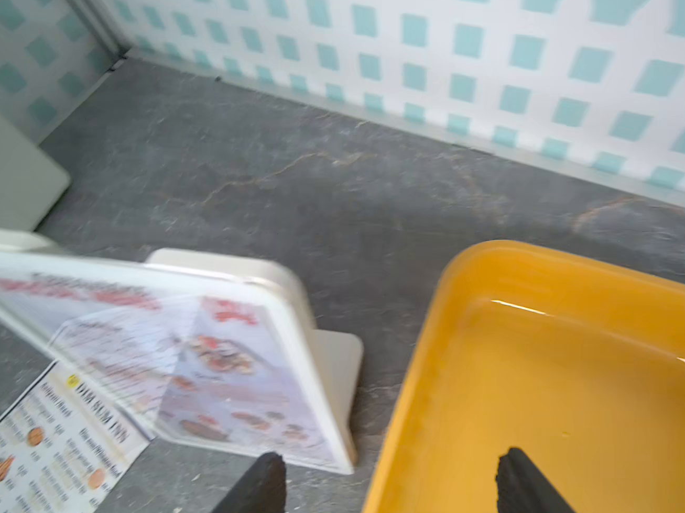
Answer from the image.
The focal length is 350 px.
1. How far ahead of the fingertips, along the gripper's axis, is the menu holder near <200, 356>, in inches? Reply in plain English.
Approx. 2.9 in.
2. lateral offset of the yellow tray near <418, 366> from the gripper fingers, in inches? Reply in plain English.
Looks like 0.7 in to the right.
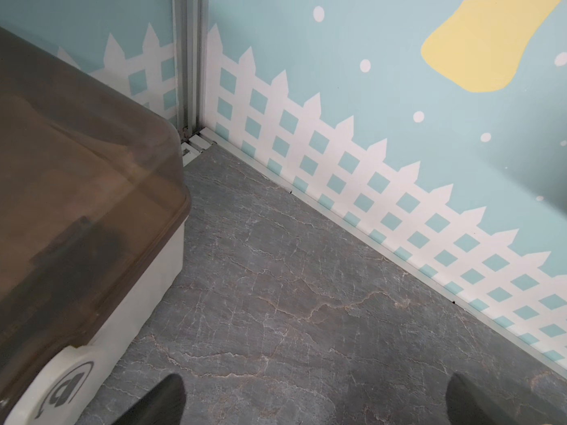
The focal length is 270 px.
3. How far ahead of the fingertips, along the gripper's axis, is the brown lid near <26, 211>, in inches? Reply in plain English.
Approx. 2.5 in.
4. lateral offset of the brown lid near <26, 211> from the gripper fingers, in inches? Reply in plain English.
Looks like 5.6 in to the left.
